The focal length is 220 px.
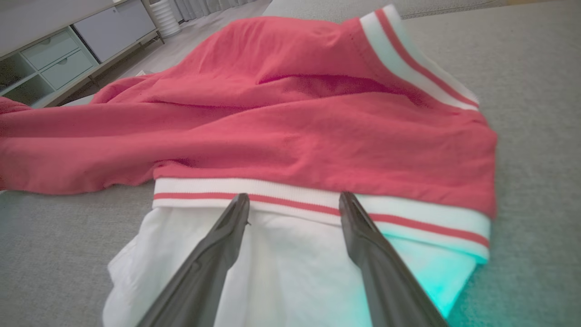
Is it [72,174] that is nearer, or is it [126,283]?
[126,283]

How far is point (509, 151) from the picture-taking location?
4.15 inches

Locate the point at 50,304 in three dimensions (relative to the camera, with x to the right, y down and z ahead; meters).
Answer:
(-0.136, 0.070, 0.119)

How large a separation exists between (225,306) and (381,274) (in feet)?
0.212

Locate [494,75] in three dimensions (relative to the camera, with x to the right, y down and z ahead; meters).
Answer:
(0.135, -0.071, 0.143)

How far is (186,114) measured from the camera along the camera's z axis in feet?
0.557

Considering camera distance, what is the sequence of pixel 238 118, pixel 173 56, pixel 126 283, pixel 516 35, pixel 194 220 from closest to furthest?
pixel 126 283 → pixel 194 220 → pixel 238 118 → pixel 516 35 → pixel 173 56

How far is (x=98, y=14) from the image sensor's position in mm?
1784

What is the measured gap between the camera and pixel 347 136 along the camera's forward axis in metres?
0.113

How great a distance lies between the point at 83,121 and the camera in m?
0.178

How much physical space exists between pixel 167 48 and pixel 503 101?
113.67 inches

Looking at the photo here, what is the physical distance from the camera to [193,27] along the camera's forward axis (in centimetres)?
269.1

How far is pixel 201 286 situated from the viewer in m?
0.066

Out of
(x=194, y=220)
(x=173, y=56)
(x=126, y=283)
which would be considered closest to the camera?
(x=126, y=283)

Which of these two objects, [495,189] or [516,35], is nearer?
[495,189]

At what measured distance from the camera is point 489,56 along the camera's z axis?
0.520ft

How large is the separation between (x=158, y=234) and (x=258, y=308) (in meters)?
0.061

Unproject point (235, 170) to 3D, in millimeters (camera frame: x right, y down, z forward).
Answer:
(-31, -7, 124)

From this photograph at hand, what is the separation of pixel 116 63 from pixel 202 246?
2.970m

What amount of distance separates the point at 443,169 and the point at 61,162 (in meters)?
0.245

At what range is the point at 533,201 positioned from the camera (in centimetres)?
8.9

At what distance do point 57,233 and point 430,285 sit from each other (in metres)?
0.224
